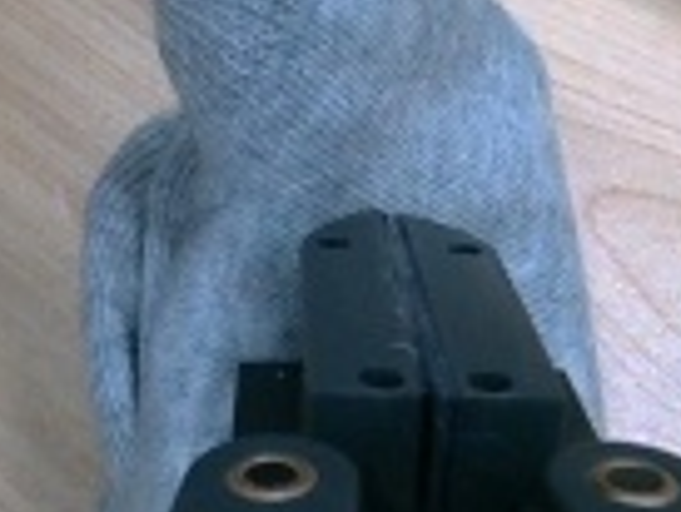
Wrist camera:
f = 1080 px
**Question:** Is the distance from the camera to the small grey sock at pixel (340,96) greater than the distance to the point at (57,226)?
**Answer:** No.

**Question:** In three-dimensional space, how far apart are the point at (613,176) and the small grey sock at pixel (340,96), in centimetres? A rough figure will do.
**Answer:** 6

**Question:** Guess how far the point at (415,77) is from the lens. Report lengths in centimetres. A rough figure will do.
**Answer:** 10

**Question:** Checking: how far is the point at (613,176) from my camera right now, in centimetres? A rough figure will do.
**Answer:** 15

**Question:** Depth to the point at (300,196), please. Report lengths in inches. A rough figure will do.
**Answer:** 4

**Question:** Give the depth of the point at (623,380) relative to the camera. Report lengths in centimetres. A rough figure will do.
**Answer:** 13

